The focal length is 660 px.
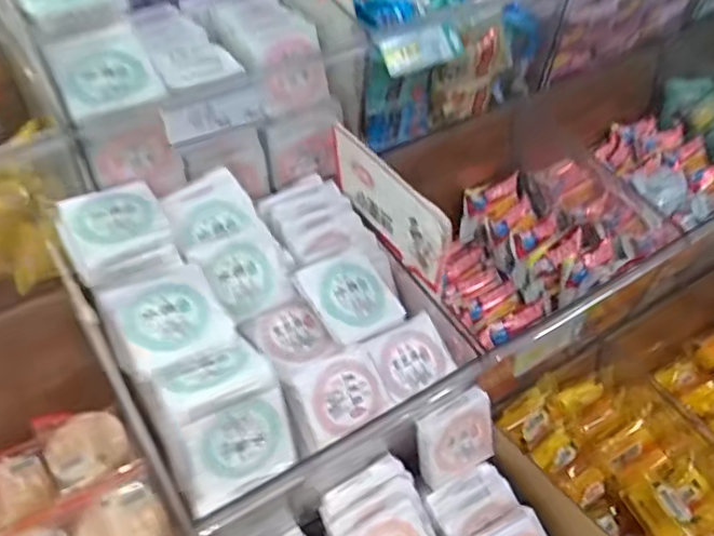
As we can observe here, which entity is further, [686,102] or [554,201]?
[686,102]

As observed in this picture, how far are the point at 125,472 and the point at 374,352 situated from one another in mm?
280

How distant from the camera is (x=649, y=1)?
957 mm

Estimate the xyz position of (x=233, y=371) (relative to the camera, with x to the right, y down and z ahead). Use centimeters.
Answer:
(-9.7, 8.1, 52.0)

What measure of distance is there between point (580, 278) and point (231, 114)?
458 millimetres

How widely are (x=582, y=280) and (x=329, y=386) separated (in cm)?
37.7

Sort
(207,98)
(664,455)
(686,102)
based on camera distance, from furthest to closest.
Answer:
(686,102)
(664,455)
(207,98)

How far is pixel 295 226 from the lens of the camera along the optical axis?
0.693 metres

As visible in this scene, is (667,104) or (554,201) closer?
(554,201)

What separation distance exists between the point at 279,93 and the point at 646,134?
1.955 feet

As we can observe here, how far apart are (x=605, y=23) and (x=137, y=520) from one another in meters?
0.849

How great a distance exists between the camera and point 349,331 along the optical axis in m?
0.622

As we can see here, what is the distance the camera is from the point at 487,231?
2.973 ft

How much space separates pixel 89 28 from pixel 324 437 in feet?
1.353

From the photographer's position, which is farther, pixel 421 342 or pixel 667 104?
pixel 667 104

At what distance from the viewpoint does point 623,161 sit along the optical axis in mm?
983

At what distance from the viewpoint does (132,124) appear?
1.907ft

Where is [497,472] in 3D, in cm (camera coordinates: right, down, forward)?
(14.3, 20.9, 67.2)

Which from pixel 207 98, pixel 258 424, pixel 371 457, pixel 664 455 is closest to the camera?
pixel 258 424

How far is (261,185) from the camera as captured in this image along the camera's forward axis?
2.408 ft

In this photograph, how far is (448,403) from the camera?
0.654 metres

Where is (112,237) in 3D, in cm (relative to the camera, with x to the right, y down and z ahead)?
(-20.9, -2.6, 56.5)

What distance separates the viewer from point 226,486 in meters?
0.531
